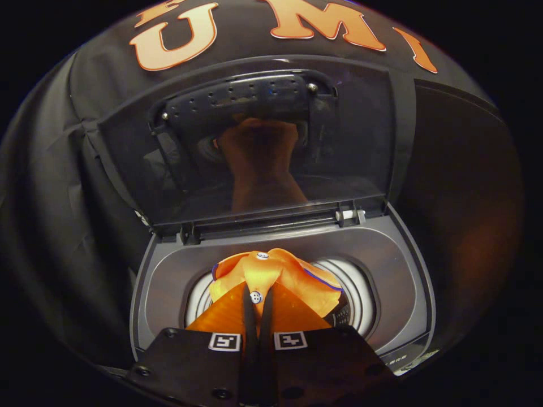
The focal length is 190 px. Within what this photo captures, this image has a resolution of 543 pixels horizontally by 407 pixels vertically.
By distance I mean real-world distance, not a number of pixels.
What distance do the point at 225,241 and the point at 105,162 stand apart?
651 millimetres

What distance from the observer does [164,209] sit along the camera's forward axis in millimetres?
227

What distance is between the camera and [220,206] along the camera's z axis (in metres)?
0.225

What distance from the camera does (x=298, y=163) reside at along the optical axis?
188 mm

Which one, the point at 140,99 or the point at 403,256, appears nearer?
the point at 140,99

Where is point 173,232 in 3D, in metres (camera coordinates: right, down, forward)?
(-0.146, 0.049, 0.249)

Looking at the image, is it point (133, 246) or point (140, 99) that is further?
point (133, 246)

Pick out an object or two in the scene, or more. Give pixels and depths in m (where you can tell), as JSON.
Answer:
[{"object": "grey top-loading washing machine", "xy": [389, 254], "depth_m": 0.185}, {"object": "control strip", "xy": [403, 357]}, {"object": "orange garment", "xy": [281, 277]}]

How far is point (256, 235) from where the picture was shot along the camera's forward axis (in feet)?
0.743

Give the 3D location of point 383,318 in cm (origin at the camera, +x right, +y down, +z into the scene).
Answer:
(13.9, 15.3, 14.7)

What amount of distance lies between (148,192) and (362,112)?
27.8cm

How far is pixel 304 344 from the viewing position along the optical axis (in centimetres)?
5.4

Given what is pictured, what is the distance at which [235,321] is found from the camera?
3.18 inches

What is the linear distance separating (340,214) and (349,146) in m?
0.093

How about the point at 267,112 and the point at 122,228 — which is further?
the point at 122,228

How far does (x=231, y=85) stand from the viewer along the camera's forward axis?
13.2cm

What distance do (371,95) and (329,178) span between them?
119mm

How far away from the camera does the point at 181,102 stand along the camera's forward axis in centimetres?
13.9
